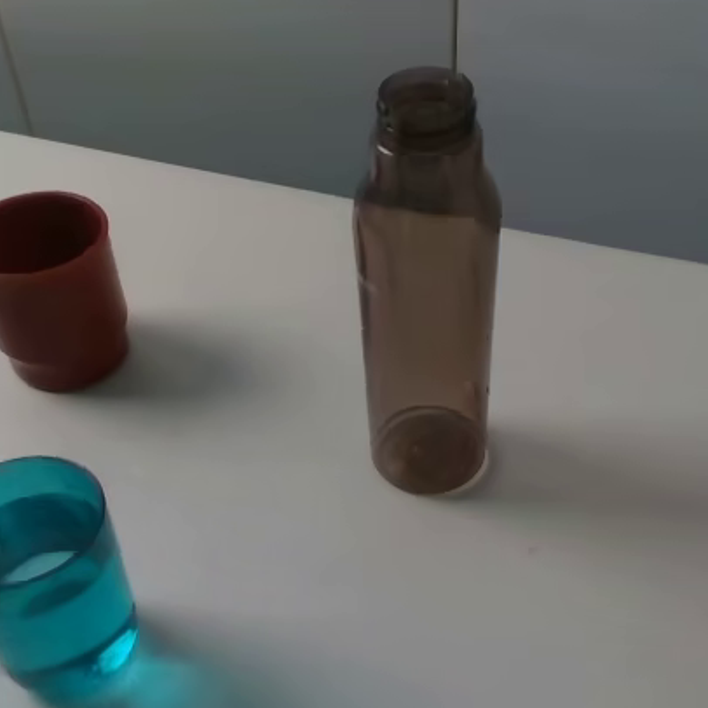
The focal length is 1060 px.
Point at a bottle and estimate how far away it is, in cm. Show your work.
Location: (428, 292)
Edges: (358, 280), (496, 280)
Apparent span = 496 − 358 = 138 px
Physical span ≈ 6.2 cm
Depth = focal length × physical span ÷ apparent span = 1060 × 6.2 ÷ 138 = 47.6 cm
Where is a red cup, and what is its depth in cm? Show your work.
Location: (46, 288)
Edges: (14, 196), (96, 383)
Apparent span = √((96 − 14)² + (383 − 196)²) = 204 px
Physical span ≈ 11.4 cm
Depth = focal length × physical span ÷ apparent span = 1060 × 11.4 ÷ 204 = 59.2 cm
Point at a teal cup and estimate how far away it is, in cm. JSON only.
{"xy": [37, 579], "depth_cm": 41.3}
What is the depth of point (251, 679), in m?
0.483
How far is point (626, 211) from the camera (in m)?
0.825
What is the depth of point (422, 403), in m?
0.513
